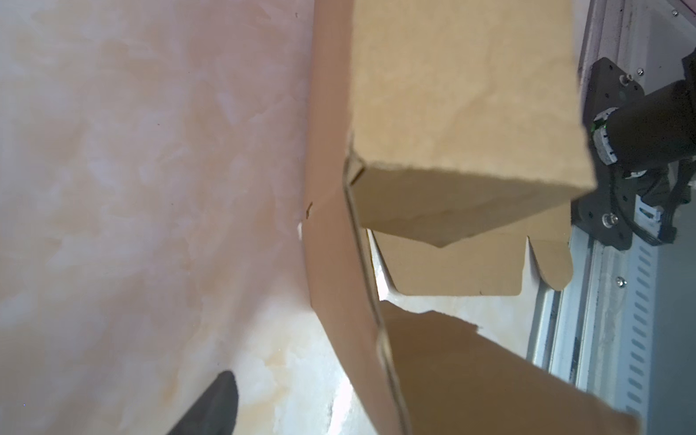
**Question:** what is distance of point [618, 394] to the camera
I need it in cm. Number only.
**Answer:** 27.1

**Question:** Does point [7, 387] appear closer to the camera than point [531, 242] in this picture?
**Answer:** Yep.

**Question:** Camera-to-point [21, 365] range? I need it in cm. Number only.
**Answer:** 13.8

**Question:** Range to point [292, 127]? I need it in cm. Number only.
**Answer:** 21.3

